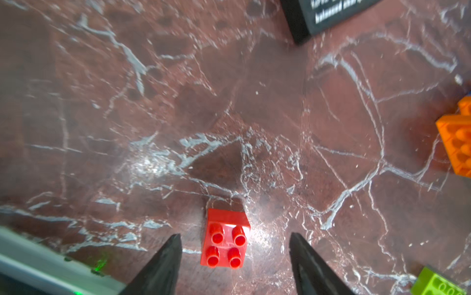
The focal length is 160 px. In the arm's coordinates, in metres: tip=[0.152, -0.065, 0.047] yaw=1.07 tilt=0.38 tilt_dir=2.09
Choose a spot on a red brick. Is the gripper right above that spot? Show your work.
Red brick: pixel (225, 240)
Spot straight below the gripper: (226, 213)
Offset right in the picture ≈ -0.003 m
Offset up in the picture ≈ -0.014 m
Picture right, in the arm's axes = (cos(yaw), sin(yaw)) = (cos(1.07), sin(1.07)) = (0.480, 0.877)
Picture up, in the arm's axes = (-sin(yaw), cos(yaw)) = (-0.877, 0.480)
Move = offset right * picture right + offset up * picture up = -0.003 * (0.480, 0.877) + (-0.014) * (-0.877, 0.480) = (0.011, -0.009) m
New position = tip + move = (0.152, -0.065) + (0.011, -0.009) = (0.163, -0.074) m
Distance to move = sqrt(0.011^2 + (-0.009)^2) = 0.014 m
Lined up (within 0.02 m)? 0.014 < 0.02, so yes
